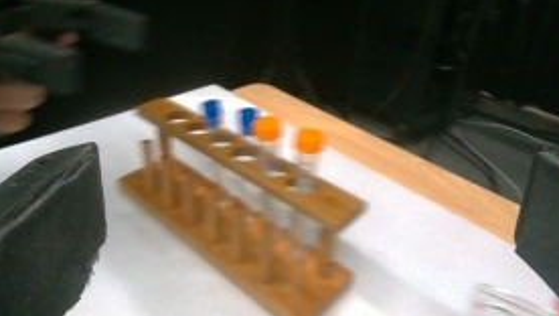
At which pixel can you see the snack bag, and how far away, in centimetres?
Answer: No snack bag in view
Point to the wooden rack.
Answer: <242, 219>
